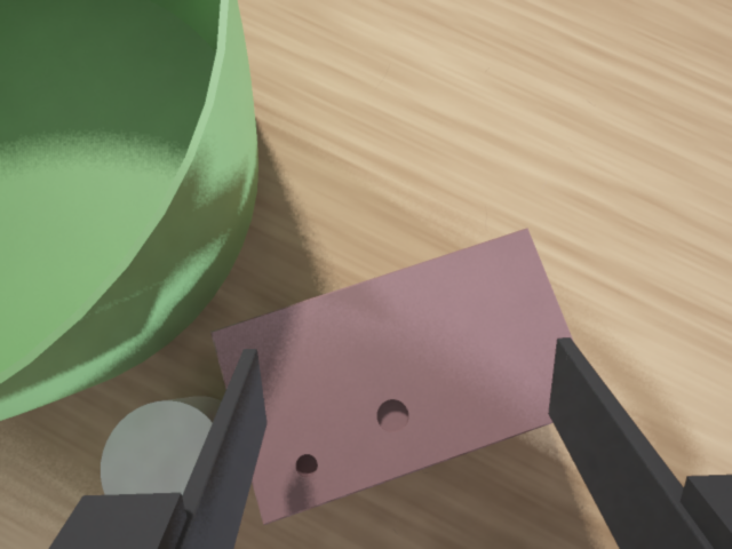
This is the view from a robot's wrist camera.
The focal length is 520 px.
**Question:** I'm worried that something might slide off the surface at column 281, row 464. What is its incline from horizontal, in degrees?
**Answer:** 0

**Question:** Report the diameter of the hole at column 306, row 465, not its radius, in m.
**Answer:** 0.006

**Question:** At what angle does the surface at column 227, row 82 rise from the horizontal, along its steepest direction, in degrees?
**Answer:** 87

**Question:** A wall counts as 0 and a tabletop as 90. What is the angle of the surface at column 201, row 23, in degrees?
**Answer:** 10

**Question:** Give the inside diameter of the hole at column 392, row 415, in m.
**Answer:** 0.009

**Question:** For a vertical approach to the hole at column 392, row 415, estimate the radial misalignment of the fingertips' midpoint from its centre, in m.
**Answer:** 0.010

